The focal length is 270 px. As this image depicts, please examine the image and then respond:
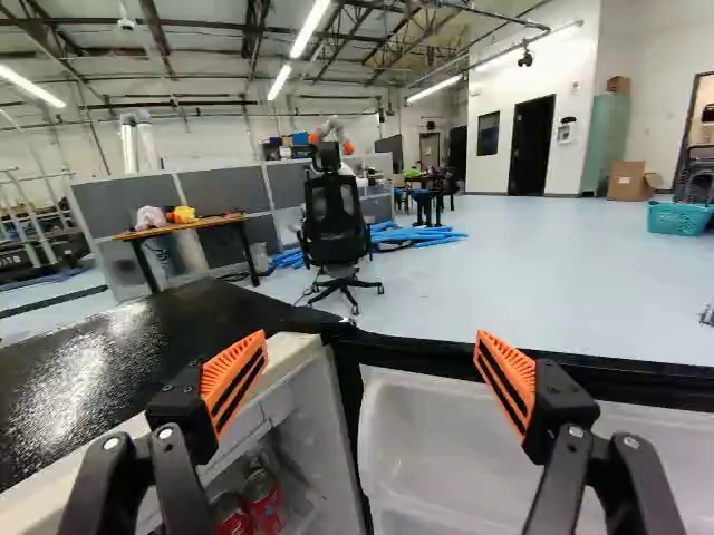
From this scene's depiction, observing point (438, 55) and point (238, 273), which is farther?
point (438, 55)

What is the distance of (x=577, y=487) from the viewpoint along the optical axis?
0.279 feet

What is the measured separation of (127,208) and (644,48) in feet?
25.065

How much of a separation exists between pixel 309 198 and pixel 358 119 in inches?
254.16

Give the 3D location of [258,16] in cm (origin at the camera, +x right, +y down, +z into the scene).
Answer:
(-189.8, -454.5, 447.5)

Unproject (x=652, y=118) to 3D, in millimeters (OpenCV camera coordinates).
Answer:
(4848, -2748, 4354)

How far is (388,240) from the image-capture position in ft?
10.947

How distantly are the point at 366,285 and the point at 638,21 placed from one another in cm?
651.5

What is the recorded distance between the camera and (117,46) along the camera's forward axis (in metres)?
4.678

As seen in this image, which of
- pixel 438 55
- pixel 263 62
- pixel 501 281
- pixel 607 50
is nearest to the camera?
pixel 501 281

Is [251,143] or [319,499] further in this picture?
[251,143]

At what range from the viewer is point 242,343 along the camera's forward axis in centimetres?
15.6

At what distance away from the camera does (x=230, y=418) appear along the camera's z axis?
138mm

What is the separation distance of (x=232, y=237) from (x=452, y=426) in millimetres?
2984

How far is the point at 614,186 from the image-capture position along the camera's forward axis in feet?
15.548

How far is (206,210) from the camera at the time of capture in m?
2.588

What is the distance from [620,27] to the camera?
428.8cm

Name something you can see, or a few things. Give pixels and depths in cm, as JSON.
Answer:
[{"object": "fridge", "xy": [100, 362], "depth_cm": 28.8}, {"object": "red cans", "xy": [266, 503], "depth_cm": 42.5}]
